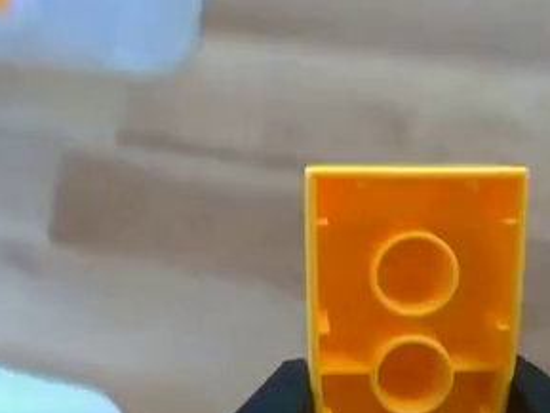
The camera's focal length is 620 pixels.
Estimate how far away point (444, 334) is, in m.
0.093
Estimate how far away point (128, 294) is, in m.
0.245
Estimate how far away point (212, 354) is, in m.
0.236
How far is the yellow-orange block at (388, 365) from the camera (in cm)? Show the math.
Physical span ≈ 3.0 cm
Endpoints: (313, 365), (512, 365)
Span in pixels = 512 − 313 = 199 px
Depth = focal length × physical span ÷ span in pixels = 620 × 3.0 ÷ 199 = 9.3 cm
